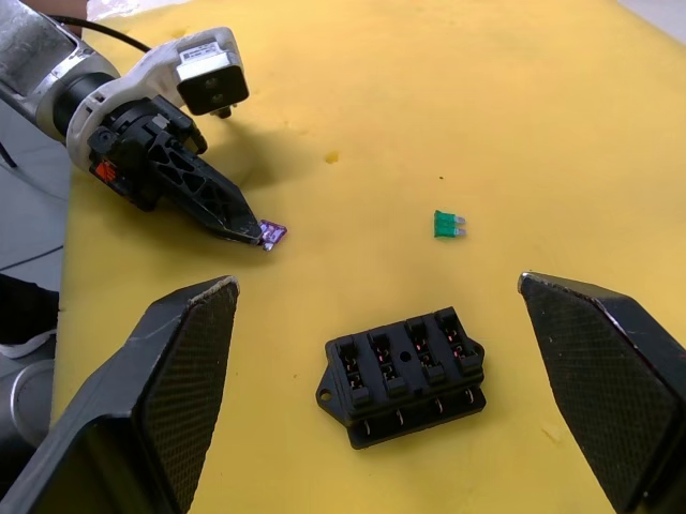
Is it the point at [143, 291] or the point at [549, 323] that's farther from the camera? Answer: point at [143, 291]
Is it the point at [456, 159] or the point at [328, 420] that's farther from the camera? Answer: point at [456, 159]
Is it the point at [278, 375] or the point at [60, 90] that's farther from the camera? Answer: point at [60, 90]
